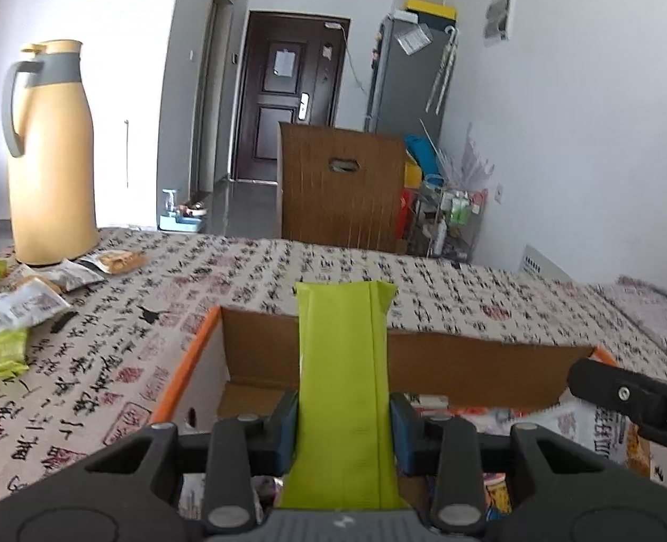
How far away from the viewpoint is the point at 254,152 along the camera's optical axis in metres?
4.498

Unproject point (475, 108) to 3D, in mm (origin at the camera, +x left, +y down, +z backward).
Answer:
(-865, -1025, -2207)

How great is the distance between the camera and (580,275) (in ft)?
3.771

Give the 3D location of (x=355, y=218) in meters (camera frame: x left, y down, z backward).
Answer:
(-0.064, -0.156, -1.159)

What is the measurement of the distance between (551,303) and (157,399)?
555 millimetres

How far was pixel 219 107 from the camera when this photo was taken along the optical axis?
361.1 centimetres

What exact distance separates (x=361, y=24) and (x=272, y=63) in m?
1.121

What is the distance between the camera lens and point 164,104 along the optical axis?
235.5 centimetres

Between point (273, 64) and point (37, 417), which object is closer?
point (37, 417)

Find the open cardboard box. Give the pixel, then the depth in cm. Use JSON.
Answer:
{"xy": [455, 370], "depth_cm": 29.6}

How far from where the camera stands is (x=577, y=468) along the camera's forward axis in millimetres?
68

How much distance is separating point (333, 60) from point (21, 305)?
459.6cm

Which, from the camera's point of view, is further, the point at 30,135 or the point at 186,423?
the point at 30,135

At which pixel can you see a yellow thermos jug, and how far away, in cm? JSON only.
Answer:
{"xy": [53, 163], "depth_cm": 40.9}

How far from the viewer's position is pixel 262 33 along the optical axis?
3.970m

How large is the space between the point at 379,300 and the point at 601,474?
98mm

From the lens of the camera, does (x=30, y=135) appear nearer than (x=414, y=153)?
Yes

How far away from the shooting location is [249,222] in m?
3.146

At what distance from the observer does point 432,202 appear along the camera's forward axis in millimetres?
2089

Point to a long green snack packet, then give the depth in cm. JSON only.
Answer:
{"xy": [344, 375], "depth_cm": 12.9}
